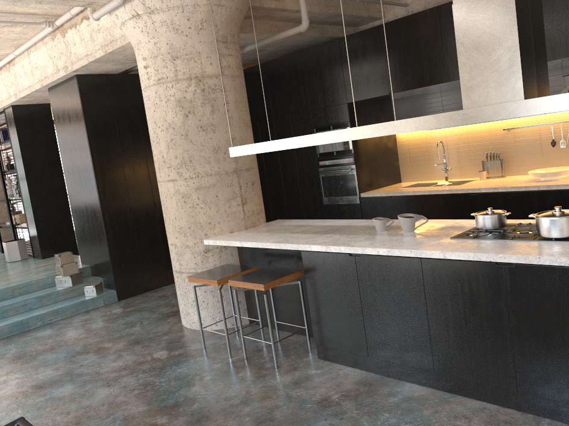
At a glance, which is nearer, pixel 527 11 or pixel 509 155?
pixel 527 11

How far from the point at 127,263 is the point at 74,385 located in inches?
114

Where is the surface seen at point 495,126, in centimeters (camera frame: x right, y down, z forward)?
(266, -110, 673)

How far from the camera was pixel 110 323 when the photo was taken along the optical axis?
6.20 meters

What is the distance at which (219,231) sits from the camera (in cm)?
531

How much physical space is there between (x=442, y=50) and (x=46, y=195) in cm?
668

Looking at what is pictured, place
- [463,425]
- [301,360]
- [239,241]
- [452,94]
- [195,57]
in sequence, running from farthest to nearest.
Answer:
[452,94], [195,57], [239,241], [301,360], [463,425]

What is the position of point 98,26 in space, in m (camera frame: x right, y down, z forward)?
(-2.05, -2.06, 5.88)

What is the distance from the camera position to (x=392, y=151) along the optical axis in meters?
7.75

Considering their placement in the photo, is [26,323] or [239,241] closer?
[239,241]

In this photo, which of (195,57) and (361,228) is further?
(195,57)

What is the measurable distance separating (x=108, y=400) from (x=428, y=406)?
2399 mm

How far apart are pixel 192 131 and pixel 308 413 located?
2.89m

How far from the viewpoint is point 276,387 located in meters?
3.94

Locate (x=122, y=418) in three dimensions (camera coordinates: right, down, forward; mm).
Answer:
(-1148, 1454, 3803)

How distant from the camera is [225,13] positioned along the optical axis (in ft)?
17.1

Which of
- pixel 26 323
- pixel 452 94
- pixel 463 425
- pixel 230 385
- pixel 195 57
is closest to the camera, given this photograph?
pixel 463 425

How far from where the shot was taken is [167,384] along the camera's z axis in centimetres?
426

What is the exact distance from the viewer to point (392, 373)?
3.80m

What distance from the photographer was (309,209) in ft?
26.1

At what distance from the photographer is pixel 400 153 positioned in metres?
7.82

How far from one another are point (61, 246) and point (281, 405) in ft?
22.0

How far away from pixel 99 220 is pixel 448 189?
4.48 meters
